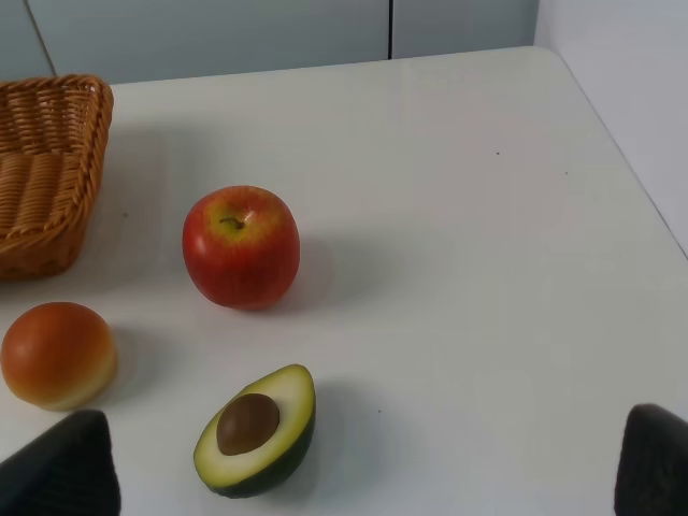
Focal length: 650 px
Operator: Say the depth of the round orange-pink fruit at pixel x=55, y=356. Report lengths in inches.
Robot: 15.3in.
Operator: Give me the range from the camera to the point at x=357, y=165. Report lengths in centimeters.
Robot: 56.5cm.
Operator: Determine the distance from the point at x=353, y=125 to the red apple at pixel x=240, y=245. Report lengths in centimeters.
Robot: 23.2cm.
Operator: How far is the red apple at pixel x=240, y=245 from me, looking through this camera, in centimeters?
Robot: 41.5cm.
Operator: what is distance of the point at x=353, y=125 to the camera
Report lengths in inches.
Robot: 23.7in.
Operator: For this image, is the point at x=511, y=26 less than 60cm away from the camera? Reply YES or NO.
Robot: NO.
